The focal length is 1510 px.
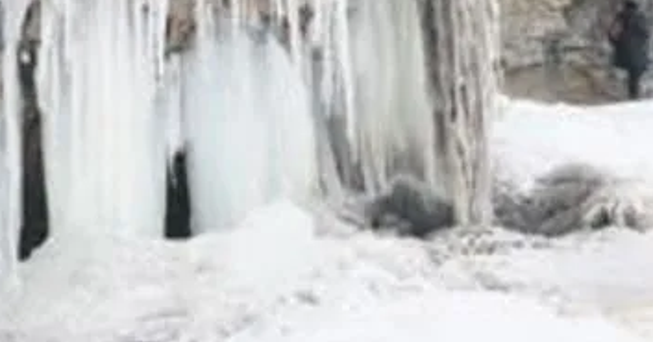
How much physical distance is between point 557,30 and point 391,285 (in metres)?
12.6

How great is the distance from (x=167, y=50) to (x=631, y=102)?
9.96m

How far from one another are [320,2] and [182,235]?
1.79m

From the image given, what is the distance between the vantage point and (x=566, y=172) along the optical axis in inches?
484

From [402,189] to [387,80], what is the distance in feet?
2.59

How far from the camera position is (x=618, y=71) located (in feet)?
69.4

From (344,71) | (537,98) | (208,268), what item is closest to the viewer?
(208,268)

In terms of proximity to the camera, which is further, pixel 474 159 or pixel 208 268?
pixel 474 159

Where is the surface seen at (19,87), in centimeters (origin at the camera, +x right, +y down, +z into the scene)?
(-171, -46, 845)

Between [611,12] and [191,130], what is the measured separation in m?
12.6

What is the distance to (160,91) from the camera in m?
9.00

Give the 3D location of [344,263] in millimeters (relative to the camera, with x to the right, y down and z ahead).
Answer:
(104, 515, 8466)

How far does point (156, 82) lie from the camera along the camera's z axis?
8.89 metres

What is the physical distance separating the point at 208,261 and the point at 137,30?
54.2 inches

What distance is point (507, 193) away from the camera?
39.6 feet

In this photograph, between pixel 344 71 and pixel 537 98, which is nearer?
pixel 344 71

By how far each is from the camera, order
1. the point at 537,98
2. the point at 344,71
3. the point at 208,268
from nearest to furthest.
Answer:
the point at 208,268, the point at 344,71, the point at 537,98

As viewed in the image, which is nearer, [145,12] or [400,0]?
[145,12]

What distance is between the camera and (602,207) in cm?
1068

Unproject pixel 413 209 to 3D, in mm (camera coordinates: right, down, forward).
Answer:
(611, 272, 10632)

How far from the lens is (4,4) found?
8207mm

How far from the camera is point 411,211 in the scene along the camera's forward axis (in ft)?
34.9

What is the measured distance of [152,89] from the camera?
346 inches
